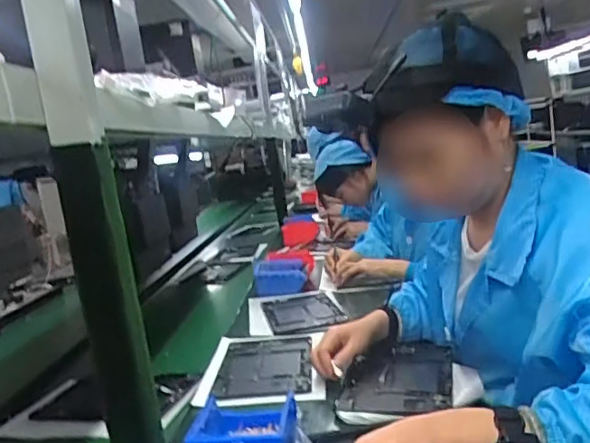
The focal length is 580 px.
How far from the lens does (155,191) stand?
1.722m

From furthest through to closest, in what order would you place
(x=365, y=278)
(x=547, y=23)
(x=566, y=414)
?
(x=547, y=23)
(x=365, y=278)
(x=566, y=414)

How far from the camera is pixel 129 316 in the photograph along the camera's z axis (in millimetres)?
566

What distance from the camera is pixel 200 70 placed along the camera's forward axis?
2.115 metres

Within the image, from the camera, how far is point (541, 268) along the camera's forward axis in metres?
0.654

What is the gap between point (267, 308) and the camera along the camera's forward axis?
1.271 m

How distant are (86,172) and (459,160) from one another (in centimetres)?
40.5

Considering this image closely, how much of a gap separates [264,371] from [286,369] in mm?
38

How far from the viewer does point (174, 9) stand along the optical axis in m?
1.986

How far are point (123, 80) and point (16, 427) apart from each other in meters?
0.532

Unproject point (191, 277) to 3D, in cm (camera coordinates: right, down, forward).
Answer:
(-31.0, 16.6, 174.1)

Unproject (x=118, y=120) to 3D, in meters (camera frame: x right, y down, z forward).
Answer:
(-0.218, -0.125, 0.723)

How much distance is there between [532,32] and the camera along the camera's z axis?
7.977 feet

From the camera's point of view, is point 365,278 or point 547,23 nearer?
point 365,278

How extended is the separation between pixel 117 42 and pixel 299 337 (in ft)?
2.840

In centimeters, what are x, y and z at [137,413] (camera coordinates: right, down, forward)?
(-15.8, 19.3, 58.6)

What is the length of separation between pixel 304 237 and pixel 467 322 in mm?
1198

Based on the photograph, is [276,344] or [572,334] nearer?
[572,334]

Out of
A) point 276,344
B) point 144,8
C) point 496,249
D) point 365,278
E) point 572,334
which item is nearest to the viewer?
point 572,334

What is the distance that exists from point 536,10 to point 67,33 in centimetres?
214.1

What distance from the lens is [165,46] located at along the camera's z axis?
80.49 inches

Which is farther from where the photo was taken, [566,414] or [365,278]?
[365,278]

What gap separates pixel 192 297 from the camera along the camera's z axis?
174.4 cm
